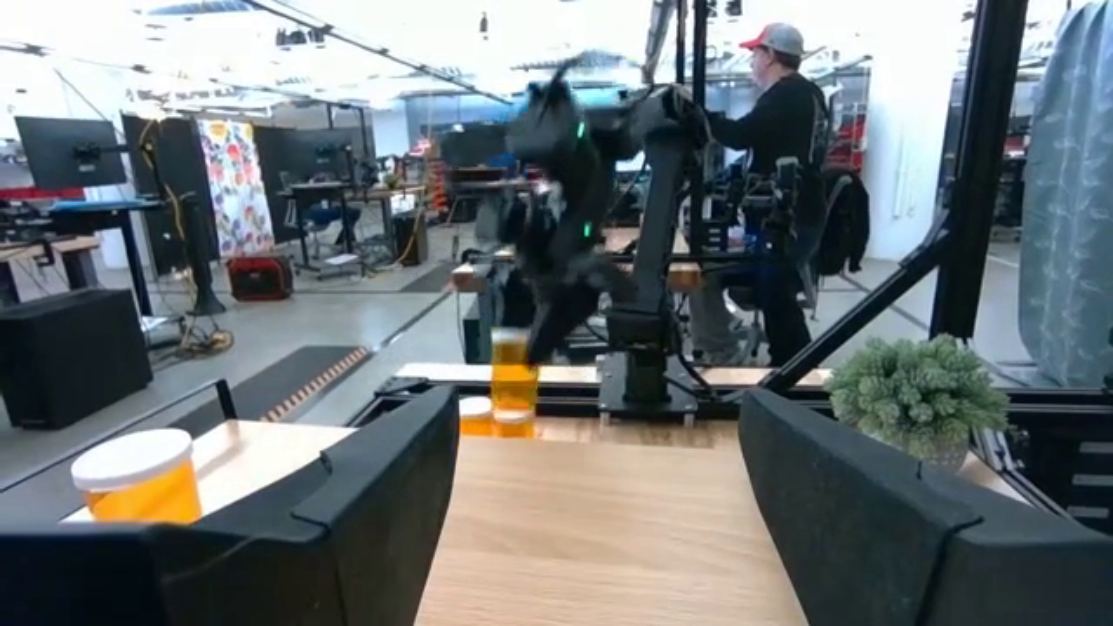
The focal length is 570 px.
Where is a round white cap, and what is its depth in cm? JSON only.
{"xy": [473, 406], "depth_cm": 64.7}
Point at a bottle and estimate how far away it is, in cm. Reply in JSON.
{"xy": [512, 374], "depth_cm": 58.5}
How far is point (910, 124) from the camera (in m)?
4.14
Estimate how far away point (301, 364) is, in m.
3.25
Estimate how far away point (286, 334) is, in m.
3.79
